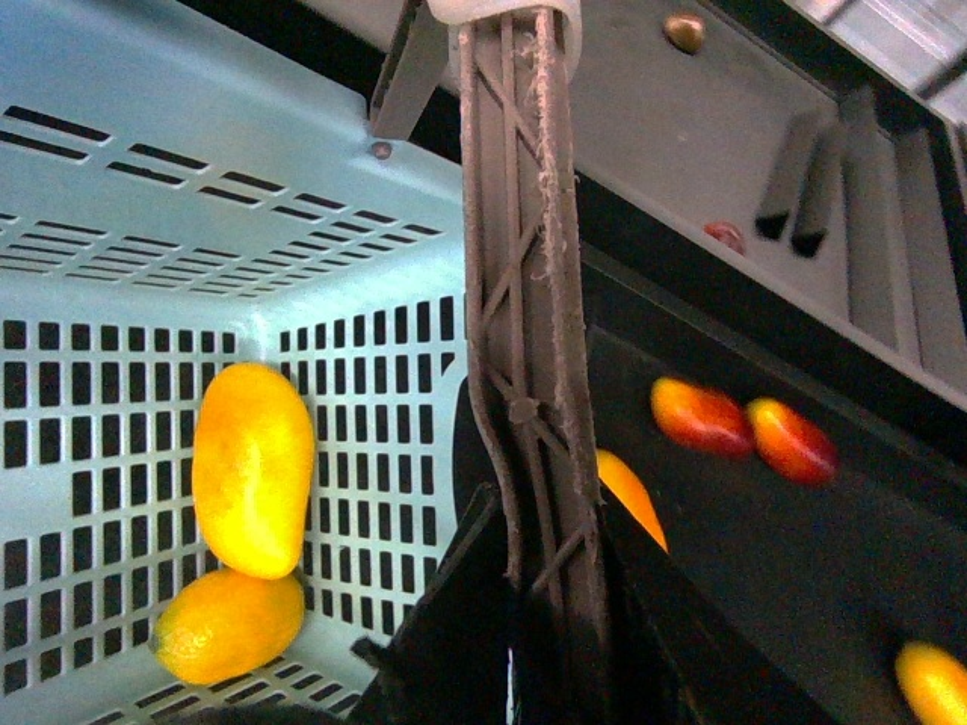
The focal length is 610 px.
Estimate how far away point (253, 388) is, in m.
0.320
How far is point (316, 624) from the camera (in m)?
0.348
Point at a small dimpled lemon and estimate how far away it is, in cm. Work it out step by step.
Pixel: (228, 623)
Edge pixels: (205, 575), (253, 670)
Size in the image = sqrt((253 - 205)^2 + (670 - 575)^2) = 106 px
Actual size ≈ 5.5 cm
Depth = focal length * actual size / size in the image = 610 * 5.5 / 106 = 31.7 cm
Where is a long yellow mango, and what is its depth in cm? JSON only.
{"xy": [253, 470], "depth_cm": 30.1}
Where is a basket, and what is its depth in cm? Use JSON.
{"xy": [138, 166], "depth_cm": 18.2}
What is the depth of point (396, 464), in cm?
30.7
